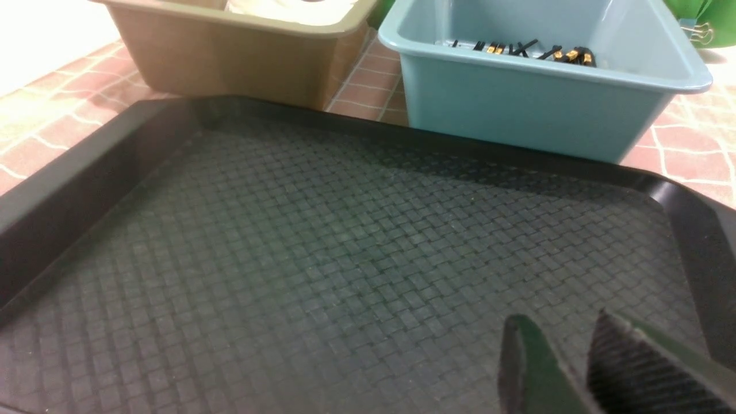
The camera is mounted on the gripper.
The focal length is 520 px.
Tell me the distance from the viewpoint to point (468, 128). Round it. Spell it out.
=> forty-one centimetres
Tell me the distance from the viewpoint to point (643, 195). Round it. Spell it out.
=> thirty-nine centimetres
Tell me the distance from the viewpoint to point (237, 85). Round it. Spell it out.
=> forty-four centimetres
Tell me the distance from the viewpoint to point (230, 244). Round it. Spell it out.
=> thirty-two centimetres
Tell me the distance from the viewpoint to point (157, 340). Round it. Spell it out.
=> twenty-seven centimetres
